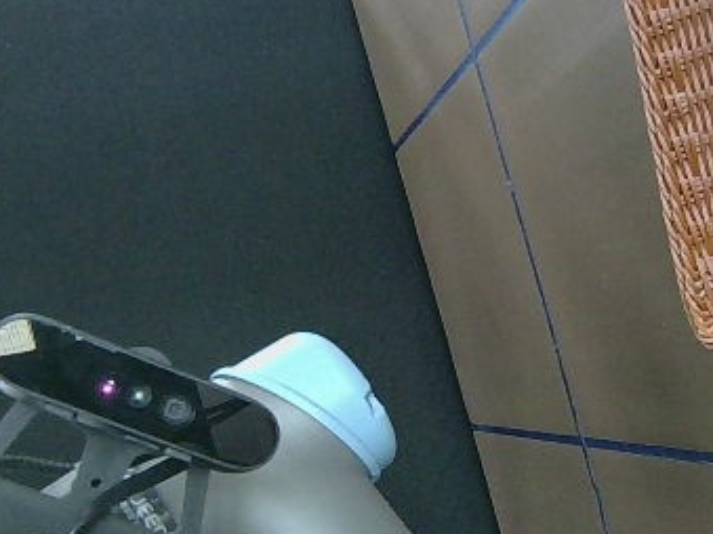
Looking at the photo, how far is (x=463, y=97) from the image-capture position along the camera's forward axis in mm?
1029

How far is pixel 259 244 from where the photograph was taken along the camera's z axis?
4.394 feet

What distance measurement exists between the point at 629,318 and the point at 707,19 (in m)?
0.313

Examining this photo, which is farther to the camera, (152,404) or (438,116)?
(438,116)

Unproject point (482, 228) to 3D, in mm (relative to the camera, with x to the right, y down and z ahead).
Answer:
(140, -43, 1075)

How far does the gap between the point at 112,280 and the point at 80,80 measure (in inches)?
10.54

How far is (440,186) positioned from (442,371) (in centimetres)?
29.3

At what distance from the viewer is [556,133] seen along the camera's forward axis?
0.826 metres

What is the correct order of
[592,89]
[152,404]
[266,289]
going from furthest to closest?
[266,289], [592,89], [152,404]

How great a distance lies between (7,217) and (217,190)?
26.6cm

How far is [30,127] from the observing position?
131.3 centimetres

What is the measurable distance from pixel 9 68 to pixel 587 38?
33.85 inches

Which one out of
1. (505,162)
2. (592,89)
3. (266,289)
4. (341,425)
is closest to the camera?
(341,425)

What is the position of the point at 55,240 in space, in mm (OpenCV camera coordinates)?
(-387, -33, 1302)

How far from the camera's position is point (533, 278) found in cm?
96.7

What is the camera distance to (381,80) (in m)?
1.336

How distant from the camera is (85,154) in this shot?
1320mm

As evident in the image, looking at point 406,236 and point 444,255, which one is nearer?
point 444,255

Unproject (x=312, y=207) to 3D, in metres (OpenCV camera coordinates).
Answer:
(-0.060, -0.082, 1.356)

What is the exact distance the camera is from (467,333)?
1.246 metres

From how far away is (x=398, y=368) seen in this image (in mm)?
1346

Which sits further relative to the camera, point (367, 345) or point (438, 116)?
point (367, 345)

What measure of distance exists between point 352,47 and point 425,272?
0.334m
